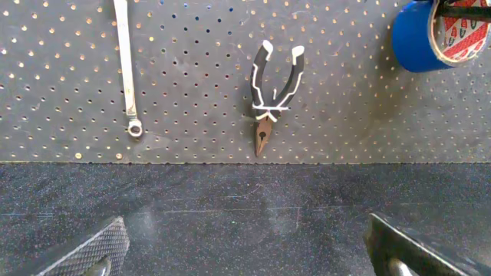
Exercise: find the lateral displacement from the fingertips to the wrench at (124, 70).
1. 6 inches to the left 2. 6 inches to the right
1
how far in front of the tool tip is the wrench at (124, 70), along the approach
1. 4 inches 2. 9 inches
2
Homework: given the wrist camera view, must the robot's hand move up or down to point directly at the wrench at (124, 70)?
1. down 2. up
2
